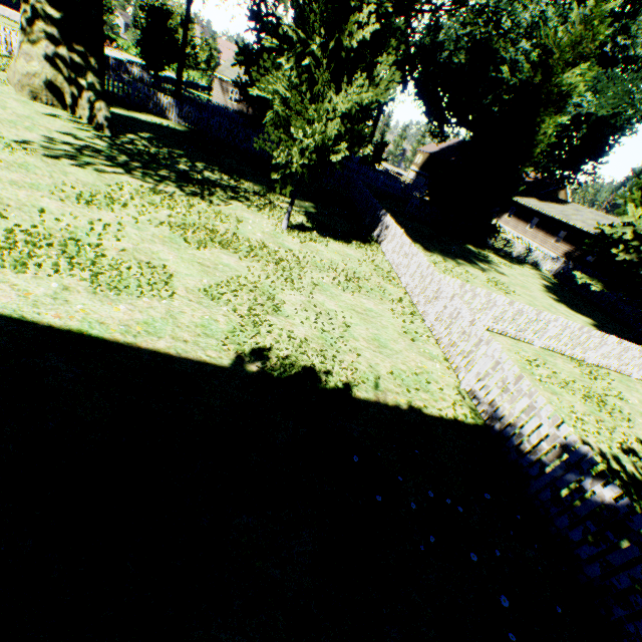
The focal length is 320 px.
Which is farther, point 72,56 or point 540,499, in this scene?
point 72,56

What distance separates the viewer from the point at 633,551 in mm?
3865

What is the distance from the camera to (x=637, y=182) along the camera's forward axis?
1633 cm

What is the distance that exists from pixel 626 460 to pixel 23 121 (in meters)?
20.0

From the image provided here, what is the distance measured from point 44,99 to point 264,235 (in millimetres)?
11615

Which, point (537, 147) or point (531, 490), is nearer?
point (531, 490)

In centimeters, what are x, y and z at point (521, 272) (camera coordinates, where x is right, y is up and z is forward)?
(1494, 363, 2397)

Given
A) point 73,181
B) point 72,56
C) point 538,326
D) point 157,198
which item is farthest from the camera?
point 72,56

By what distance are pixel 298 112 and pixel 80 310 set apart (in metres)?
8.38

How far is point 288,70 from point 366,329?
7.99 meters

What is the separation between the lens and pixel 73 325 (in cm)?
472

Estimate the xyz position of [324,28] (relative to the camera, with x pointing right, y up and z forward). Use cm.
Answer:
(9, 750, 823)

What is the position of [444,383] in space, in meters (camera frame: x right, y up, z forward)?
(2.79, -1.41, 7.23)

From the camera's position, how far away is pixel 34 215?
664 cm

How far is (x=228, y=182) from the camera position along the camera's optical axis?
15055 millimetres

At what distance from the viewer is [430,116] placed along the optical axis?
41156mm

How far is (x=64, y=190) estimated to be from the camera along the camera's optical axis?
8.00 metres

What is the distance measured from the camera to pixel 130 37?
73188mm

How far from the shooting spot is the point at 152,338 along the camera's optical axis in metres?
5.09

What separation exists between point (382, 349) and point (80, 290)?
5938 mm

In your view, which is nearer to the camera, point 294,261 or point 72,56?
point 294,261

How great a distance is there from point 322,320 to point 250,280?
1972mm

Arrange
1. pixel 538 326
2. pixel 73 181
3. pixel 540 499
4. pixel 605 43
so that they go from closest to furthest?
pixel 540 499 → pixel 73 181 → pixel 538 326 → pixel 605 43
